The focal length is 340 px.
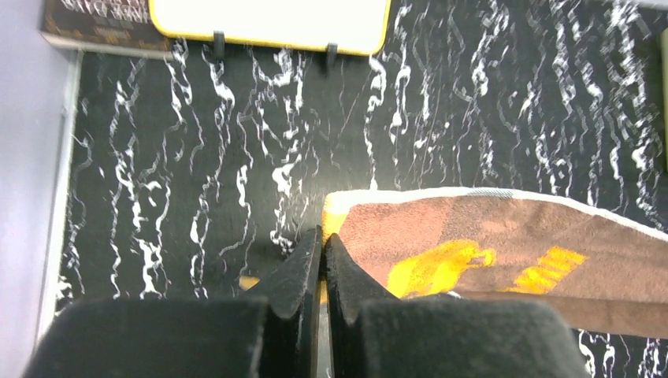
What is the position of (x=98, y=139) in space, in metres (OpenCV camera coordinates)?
(-0.283, -0.065, 0.416)

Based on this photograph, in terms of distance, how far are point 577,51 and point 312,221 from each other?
54.3 cm

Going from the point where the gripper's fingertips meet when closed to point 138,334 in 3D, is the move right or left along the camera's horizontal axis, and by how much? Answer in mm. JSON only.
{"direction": "left", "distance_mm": 16}

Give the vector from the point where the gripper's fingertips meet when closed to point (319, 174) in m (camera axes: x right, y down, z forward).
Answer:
(-0.009, -0.043, 0.316)

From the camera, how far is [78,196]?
405 millimetres

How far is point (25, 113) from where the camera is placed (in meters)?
0.378

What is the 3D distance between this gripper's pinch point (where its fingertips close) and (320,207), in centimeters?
31.1

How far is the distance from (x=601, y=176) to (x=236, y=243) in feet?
1.928

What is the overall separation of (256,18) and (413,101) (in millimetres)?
247

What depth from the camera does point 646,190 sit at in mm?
570

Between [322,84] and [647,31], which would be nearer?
[322,84]

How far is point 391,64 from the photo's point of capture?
19.88 inches

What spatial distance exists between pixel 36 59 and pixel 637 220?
0.895 metres

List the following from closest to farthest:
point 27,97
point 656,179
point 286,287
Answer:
point 286,287, point 27,97, point 656,179

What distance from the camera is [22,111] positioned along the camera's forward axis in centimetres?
37.5

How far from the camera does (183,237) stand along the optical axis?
423 millimetres

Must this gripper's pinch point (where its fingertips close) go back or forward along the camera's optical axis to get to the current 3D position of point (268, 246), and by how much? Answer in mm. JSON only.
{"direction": "forward", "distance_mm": 292}

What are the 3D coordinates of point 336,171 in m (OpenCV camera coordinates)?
(0.012, -0.029, 0.470)

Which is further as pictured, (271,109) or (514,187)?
(514,187)

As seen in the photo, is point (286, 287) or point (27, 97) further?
point (27, 97)

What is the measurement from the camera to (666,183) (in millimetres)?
579

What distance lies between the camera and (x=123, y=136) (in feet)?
1.385

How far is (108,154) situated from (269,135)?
199 mm

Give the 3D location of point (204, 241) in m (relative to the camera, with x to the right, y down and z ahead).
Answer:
(-0.155, 0.062, 0.427)

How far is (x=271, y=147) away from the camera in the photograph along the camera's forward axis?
457 mm

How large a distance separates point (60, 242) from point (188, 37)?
0.955 feet

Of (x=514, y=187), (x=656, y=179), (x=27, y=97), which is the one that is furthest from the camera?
(x=656, y=179)
